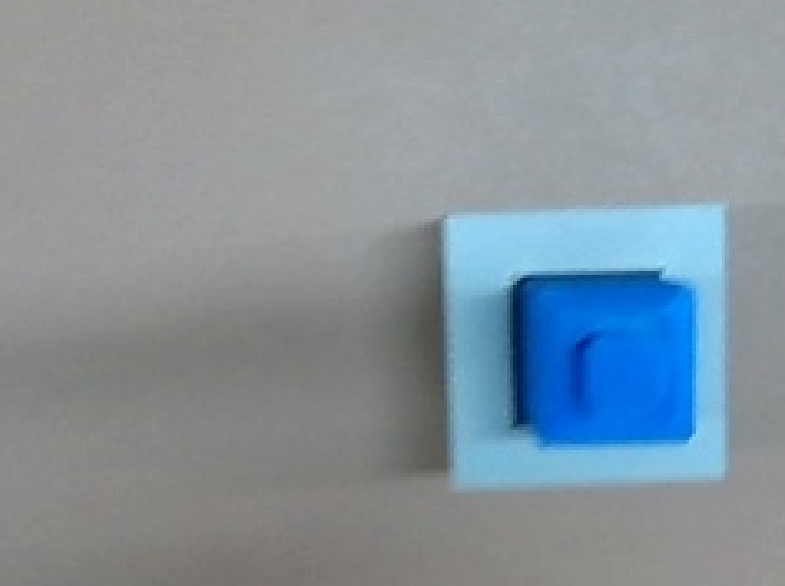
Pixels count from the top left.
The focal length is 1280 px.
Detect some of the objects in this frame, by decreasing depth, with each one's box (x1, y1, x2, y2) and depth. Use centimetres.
- light blue square block: [441, 205, 729, 490], 42.2 cm
- blue plastic block: [513, 275, 696, 447], 36.2 cm

